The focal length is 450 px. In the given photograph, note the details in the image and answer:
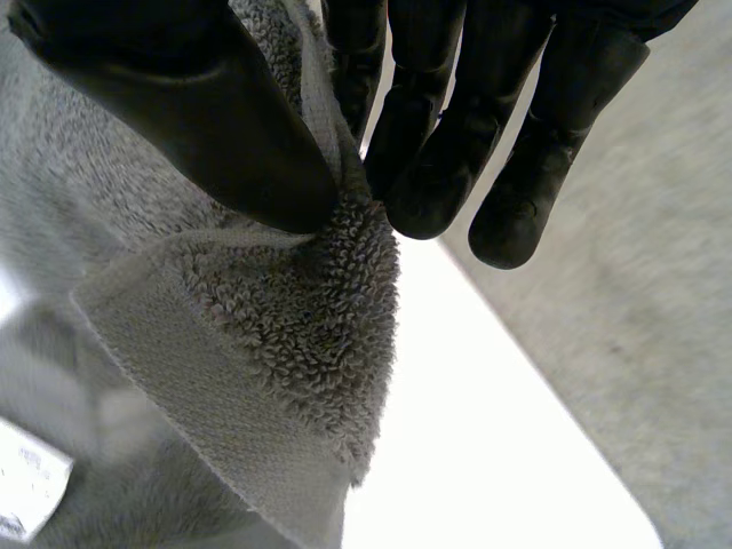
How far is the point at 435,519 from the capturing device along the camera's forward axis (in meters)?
0.421

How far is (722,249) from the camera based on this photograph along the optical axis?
1.644 ft

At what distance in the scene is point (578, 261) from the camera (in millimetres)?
595

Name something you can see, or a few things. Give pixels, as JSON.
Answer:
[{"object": "hem", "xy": [189, 378]}]

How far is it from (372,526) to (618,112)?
533mm

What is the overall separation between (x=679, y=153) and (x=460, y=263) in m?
0.307

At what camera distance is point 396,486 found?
41.6 centimetres

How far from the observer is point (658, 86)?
511 mm

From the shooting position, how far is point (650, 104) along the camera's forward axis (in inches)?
20.43

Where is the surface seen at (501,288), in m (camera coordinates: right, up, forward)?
(0.206, -0.027, 0.666)

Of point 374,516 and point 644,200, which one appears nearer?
point 374,516

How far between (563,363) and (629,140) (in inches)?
11.96

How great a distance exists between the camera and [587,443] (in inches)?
24.18

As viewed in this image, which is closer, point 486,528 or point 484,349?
point 486,528

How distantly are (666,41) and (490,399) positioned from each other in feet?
1.495

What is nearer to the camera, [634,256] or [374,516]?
[374,516]

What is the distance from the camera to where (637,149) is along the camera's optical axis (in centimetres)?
53.4

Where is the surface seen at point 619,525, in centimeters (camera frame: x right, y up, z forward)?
(31.8, -31.5, 55.1)
